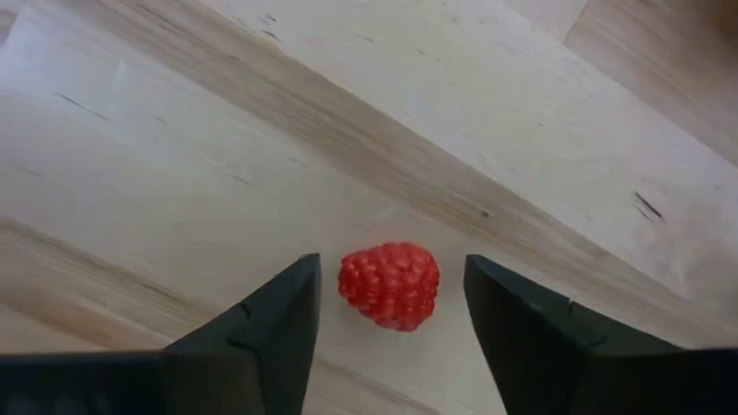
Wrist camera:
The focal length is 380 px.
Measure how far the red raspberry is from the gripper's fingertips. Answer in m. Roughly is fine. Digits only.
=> 0.01
